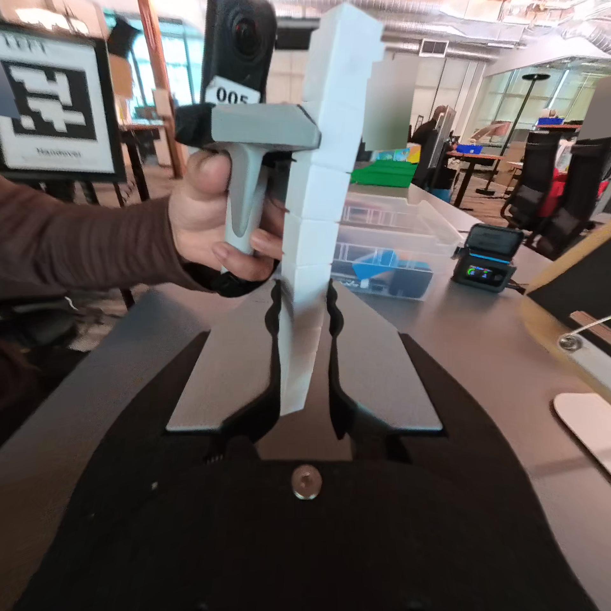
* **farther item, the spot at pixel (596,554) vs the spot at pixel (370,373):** the spot at pixel (596,554)
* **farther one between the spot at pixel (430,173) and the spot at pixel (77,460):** the spot at pixel (430,173)
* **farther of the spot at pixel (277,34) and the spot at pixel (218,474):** the spot at pixel (277,34)
